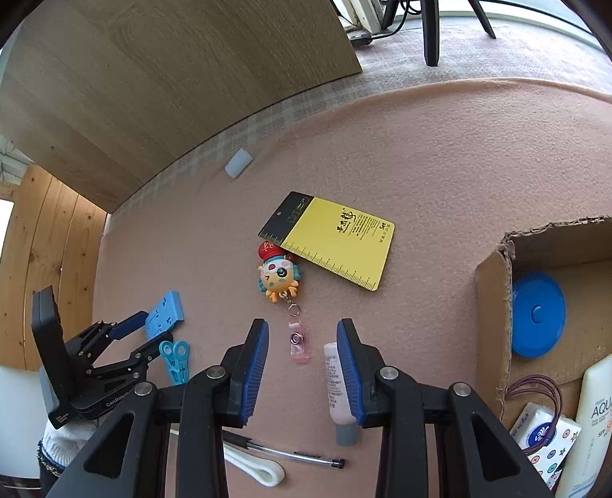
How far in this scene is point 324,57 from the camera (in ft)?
0.639

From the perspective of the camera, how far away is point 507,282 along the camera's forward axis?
68mm

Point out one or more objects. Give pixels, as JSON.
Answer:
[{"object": "bright window", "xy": [520, 0]}]

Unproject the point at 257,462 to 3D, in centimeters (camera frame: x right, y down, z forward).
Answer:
(-3.7, 16.7, 13.8)

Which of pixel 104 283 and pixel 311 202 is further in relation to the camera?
pixel 104 283

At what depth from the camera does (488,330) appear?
0.298 ft

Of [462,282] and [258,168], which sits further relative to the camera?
[258,168]

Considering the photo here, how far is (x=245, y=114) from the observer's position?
0.260 metres

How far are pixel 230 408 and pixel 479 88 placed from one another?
283 mm

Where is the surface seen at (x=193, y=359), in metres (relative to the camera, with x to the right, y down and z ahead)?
(-0.108, 0.105, 0.202)

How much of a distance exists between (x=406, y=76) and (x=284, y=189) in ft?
0.555

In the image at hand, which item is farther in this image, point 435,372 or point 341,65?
point 341,65

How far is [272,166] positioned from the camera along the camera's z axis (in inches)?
8.61

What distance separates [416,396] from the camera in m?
0.061

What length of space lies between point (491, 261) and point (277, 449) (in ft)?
0.631

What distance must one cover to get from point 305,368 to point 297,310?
1.65 inches

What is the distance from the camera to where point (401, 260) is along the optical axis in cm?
15.0

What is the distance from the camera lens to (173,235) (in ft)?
0.857
